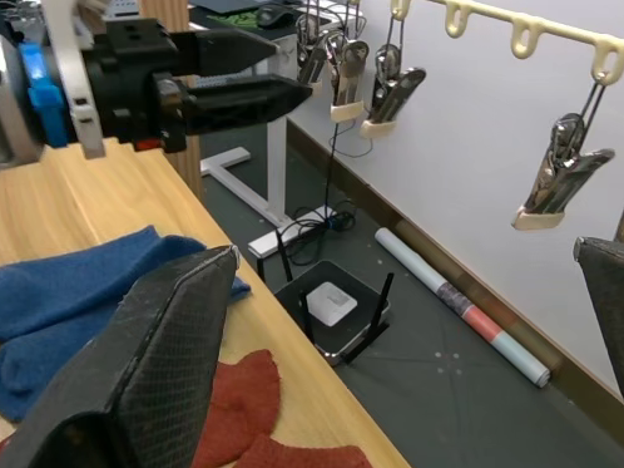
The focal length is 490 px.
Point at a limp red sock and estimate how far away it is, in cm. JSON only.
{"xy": [246, 395], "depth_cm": 32.4}
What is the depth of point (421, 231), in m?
1.360
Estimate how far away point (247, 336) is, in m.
0.371
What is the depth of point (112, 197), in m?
0.489
